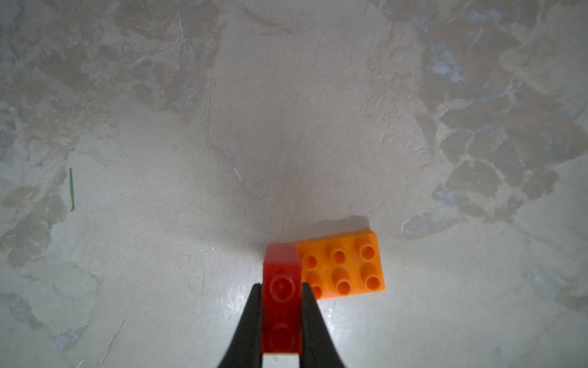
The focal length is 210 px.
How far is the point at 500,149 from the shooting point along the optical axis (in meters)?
0.12

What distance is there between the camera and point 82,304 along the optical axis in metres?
0.14

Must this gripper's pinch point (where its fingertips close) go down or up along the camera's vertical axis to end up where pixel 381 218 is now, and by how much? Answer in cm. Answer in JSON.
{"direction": "up", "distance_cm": 2.8}

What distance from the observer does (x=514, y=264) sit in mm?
120

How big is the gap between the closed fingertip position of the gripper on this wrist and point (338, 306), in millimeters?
51

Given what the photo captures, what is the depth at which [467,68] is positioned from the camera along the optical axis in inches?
4.67

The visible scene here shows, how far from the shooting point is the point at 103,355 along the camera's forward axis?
0.14m

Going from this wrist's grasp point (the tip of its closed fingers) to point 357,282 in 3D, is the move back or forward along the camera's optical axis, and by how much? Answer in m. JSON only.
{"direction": "forward", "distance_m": 0.022}

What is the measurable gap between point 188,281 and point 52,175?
0.11 meters

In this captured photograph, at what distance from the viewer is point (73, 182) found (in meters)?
0.14

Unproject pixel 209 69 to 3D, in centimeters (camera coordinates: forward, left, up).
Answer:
(12.9, 4.7, 6.4)

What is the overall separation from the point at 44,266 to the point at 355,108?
22.6cm

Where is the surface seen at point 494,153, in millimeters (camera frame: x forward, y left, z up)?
(119, -122, 14)

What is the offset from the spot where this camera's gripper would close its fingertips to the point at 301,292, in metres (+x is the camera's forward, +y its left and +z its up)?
(-0.019, -0.006, 0.011)

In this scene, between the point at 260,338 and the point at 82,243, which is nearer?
the point at 260,338

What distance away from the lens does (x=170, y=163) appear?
0.13 m

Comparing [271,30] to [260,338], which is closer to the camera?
[260,338]

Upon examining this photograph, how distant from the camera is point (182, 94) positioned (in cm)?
13.0

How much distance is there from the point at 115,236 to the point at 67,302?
5.5 centimetres

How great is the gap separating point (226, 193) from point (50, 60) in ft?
0.47

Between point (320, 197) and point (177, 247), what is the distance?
96 millimetres

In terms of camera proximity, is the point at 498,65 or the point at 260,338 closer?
the point at 260,338

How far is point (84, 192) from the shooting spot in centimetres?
13.6

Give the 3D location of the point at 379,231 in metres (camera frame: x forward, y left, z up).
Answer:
(0.124, -0.058, -0.030)

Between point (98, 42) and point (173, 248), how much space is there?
0.440 ft
